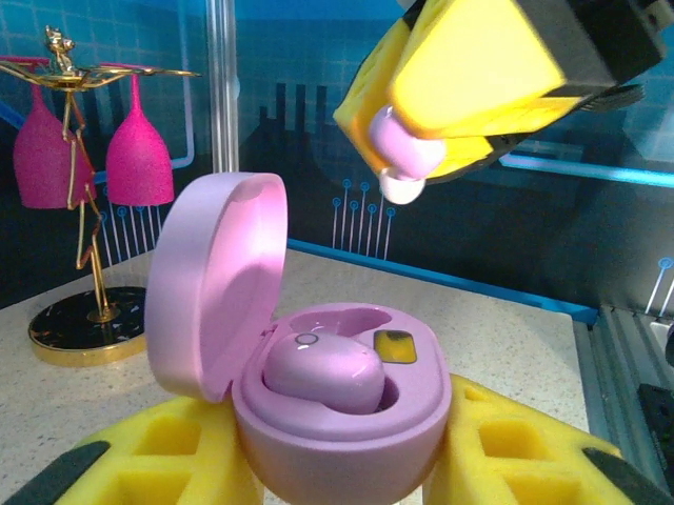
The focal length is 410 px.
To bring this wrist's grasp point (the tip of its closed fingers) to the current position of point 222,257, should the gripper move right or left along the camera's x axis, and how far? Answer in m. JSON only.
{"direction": "left", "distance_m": 0.022}

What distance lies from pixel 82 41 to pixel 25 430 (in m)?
0.502

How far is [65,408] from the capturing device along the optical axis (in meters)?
0.386

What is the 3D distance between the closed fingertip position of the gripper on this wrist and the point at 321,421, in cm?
3.6

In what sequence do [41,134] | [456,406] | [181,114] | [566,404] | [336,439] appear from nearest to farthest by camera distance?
1. [336,439]
2. [456,406]
3. [566,404]
4. [41,134]
5. [181,114]

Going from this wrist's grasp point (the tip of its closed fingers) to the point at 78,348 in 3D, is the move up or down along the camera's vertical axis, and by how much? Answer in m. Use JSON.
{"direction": "down", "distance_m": 0.071}

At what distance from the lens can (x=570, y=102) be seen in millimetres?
111

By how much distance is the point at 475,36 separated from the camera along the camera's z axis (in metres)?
0.093

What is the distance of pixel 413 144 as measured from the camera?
0.332ft

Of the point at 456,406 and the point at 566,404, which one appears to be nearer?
the point at 456,406

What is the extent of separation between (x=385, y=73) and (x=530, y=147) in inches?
23.08

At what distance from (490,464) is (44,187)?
565mm

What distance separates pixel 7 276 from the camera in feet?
1.778

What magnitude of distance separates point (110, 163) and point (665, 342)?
77.3 centimetres

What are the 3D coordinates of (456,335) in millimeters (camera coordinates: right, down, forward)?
(160, 111, 548)

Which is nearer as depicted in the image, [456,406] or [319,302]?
[456,406]

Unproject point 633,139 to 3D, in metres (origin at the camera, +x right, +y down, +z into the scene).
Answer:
(0.415, -0.158, 0.567)

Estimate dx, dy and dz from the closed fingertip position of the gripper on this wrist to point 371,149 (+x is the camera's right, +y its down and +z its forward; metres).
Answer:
(0.008, -0.062, 0.017)

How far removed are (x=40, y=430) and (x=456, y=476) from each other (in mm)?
428

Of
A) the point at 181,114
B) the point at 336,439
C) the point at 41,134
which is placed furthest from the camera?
the point at 181,114

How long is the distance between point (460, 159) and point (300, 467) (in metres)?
0.113

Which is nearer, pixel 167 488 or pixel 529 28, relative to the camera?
pixel 167 488

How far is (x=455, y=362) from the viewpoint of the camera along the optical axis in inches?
19.31

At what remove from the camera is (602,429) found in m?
0.413

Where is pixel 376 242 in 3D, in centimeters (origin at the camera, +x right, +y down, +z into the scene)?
(7.6, -1.8, 79.0)

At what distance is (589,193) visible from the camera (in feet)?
2.003

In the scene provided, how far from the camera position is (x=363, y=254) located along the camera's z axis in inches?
31.84
